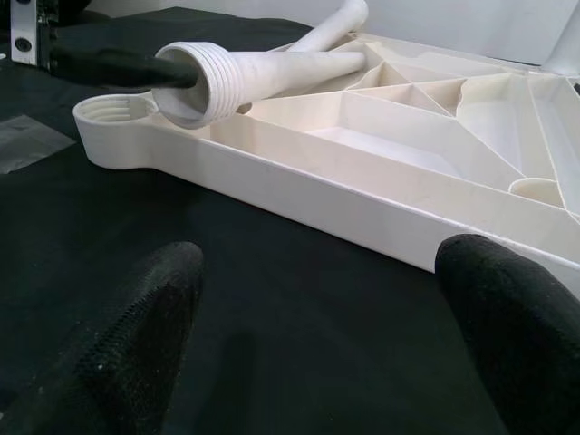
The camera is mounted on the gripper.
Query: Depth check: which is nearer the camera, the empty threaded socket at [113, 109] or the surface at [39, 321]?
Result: surface at [39, 321]
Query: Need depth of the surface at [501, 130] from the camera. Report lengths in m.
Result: 0.350
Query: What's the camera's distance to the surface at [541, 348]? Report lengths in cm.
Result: 6.2
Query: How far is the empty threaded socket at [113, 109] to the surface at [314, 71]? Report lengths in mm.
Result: 184
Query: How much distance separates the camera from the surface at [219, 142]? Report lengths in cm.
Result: 28.4
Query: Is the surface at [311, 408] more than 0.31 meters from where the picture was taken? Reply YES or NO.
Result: NO.
